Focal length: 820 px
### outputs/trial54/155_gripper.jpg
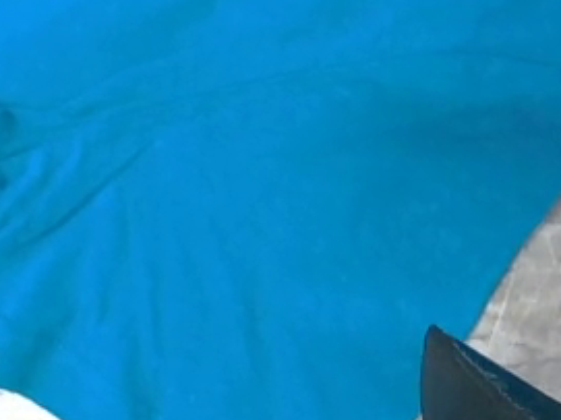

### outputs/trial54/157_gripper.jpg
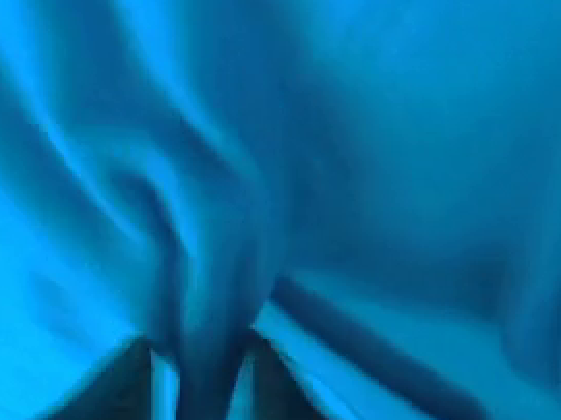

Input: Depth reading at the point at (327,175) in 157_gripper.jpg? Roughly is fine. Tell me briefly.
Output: I'd say 15 cm.
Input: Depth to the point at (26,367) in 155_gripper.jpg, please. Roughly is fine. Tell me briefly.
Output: Looks like 29 cm.
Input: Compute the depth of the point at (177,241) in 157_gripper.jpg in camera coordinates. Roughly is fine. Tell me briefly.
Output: 17 cm, roughly.
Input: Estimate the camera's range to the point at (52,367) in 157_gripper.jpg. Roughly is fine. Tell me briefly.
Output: Somewhere near 22 cm.
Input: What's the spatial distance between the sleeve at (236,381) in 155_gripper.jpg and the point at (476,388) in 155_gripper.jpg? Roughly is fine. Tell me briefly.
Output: About 17 cm.
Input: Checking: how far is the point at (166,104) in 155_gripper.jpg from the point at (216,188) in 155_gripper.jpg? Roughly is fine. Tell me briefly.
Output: 3 cm or so.
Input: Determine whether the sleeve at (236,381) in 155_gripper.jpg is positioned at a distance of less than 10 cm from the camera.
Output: nope
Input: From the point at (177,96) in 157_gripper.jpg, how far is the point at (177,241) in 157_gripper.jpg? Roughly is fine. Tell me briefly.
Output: Just about 3 cm.
